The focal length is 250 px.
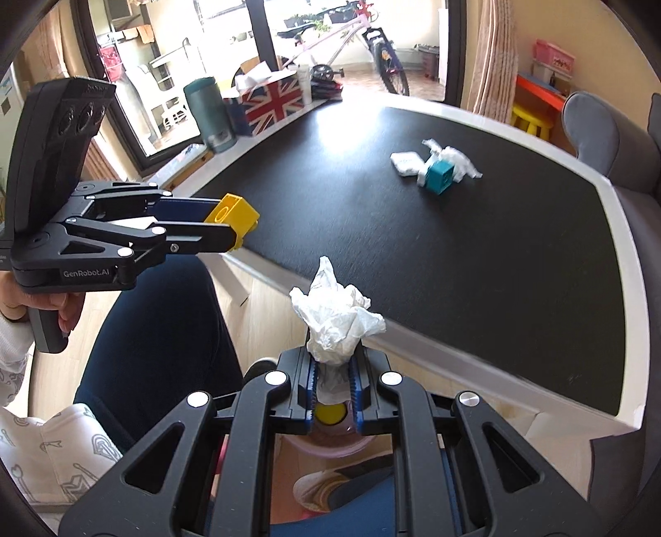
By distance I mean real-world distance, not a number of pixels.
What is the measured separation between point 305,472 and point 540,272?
0.620 m

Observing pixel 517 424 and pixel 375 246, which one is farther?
pixel 517 424

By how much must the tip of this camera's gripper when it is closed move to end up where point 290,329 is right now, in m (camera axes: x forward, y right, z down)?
(0.574, -0.115, 0.139)

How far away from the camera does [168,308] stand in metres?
0.242

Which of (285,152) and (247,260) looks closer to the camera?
(247,260)

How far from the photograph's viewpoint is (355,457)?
478 mm

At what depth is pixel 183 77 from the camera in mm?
1953

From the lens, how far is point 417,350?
0.661ft

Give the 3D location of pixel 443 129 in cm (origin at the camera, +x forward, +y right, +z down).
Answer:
(38.7, 21.1, -25.7)

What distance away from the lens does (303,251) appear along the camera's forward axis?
256 millimetres

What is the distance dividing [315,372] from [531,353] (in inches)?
7.85

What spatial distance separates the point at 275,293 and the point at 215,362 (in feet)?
1.586

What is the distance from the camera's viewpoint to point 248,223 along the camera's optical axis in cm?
15.8

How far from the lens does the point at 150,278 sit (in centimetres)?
23.7

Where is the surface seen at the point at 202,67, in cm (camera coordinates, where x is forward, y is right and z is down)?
(196.4, -148.1, -232.6)

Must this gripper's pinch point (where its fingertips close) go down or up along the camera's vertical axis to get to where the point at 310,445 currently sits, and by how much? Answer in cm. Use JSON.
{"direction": "down", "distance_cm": 27.3}

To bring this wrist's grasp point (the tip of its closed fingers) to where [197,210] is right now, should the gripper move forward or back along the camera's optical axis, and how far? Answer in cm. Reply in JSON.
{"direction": "forward", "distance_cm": 3.3}

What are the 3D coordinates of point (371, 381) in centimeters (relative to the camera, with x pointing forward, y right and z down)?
(7.9, 1.4, 3.8)

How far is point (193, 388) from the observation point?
252 millimetres

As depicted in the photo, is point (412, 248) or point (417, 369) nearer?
point (412, 248)

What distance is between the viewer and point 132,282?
0.092m

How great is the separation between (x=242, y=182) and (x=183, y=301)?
193 millimetres

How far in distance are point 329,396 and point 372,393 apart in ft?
0.162

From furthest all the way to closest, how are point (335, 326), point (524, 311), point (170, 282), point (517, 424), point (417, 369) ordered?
point (417, 369), point (517, 424), point (170, 282), point (524, 311), point (335, 326)

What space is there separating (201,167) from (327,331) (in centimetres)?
44.8

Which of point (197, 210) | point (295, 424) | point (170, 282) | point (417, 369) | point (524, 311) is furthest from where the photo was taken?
point (417, 369)

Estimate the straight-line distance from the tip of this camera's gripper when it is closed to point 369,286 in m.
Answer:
0.103
